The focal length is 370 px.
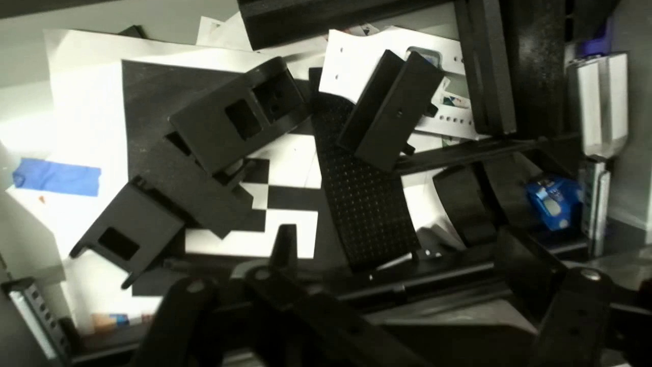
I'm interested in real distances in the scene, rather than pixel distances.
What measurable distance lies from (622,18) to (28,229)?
1.536ft

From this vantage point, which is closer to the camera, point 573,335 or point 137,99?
point 573,335

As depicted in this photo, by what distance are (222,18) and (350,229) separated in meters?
0.186

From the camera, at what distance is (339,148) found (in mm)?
293

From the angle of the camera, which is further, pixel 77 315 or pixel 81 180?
pixel 77 315

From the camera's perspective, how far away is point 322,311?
91 millimetres

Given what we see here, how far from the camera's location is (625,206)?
304mm

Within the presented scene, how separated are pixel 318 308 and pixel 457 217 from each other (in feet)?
0.823

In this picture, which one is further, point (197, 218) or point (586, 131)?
point (586, 131)

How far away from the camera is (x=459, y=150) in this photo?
0.287 meters

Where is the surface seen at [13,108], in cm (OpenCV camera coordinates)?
(-21.6, -5.3, 25.8)

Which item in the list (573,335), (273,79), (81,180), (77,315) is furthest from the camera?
(77,315)

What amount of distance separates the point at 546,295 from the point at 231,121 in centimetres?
19.3

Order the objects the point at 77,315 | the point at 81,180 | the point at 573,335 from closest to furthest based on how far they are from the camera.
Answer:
the point at 573,335 → the point at 81,180 → the point at 77,315

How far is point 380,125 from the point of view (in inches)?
9.84

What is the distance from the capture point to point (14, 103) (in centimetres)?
25.7

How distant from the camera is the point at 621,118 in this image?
281 millimetres

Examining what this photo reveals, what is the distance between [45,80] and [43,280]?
6.10 inches

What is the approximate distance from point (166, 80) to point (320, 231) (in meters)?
0.163

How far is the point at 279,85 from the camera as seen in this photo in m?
0.266

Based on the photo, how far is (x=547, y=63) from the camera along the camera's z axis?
0.261 meters

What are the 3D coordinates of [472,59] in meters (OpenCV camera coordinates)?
(0.105, -0.092, 0.271)

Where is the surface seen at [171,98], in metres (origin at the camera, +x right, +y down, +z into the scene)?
(-0.111, -0.062, 0.267)
